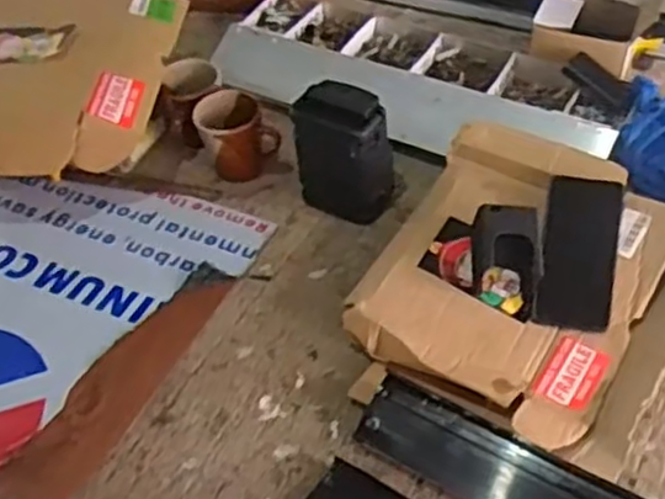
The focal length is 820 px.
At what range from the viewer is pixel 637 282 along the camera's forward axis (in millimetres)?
815

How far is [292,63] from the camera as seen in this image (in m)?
1.200

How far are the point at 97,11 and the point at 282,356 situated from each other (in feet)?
1.717

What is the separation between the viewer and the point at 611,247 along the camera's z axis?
0.818m

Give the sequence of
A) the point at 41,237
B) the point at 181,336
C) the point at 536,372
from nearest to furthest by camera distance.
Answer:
the point at 536,372 → the point at 181,336 → the point at 41,237

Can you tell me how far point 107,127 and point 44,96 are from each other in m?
0.133

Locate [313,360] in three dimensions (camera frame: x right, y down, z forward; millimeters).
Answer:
(-19, 113, 830)

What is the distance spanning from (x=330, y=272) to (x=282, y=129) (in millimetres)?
216

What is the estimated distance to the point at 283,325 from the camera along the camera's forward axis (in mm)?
866

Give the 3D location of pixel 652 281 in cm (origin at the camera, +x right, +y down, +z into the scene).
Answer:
(32.2, 3.2, 81.3)

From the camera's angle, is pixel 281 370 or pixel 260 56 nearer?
pixel 281 370

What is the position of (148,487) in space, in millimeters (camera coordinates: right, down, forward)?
(-168, 218, 750)

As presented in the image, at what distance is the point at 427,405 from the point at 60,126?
0.605m

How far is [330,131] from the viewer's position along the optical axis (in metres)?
0.894

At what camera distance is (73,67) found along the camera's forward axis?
41.11 inches

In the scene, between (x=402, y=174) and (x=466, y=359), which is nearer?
(x=466, y=359)

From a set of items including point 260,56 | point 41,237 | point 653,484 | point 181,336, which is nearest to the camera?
point 653,484

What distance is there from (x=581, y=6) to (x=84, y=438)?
0.815m

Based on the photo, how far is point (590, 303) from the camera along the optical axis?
2.640ft

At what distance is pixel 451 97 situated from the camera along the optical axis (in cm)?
105.9

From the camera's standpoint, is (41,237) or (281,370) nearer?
(281,370)

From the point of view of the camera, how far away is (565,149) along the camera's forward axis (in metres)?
0.914

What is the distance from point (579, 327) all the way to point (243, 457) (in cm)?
35.0
